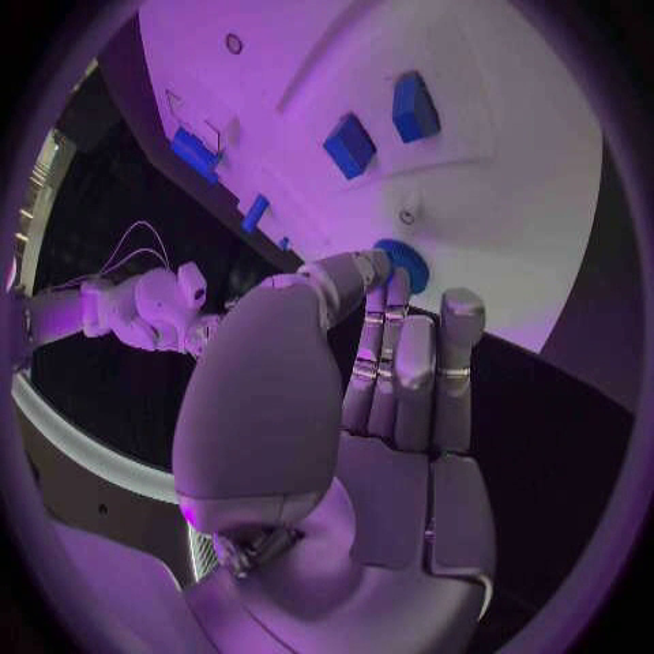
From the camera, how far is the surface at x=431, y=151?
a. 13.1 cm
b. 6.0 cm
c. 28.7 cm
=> b.
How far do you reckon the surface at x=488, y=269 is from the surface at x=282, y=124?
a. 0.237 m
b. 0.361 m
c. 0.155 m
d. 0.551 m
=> c.
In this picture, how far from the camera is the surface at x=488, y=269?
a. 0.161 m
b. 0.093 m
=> b.
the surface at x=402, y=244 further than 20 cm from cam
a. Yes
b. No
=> b.
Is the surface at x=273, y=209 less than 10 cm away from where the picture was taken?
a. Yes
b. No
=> b.
